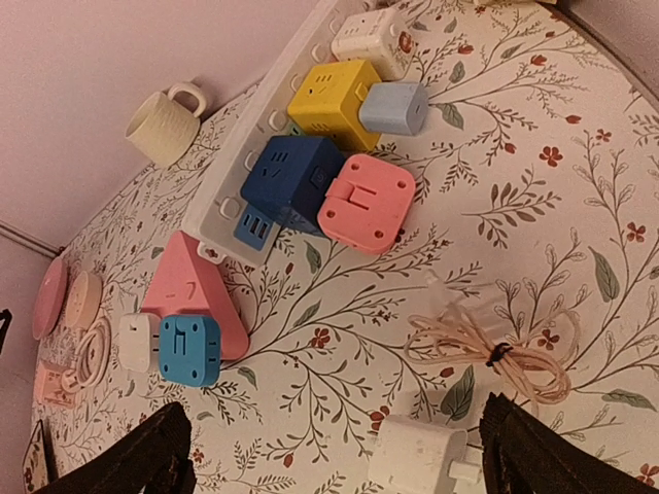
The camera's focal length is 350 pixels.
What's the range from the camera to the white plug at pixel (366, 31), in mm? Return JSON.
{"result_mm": 276}
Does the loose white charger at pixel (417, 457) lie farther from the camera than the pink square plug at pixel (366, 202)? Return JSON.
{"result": false}
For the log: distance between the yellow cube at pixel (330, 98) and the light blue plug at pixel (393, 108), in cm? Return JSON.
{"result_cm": 5.0}
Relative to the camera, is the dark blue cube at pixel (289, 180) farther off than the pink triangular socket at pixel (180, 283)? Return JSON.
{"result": false}
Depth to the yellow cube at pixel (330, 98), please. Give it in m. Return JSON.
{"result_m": 0.255}
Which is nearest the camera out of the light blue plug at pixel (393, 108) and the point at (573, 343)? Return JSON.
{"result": "point at (573, 343)"}
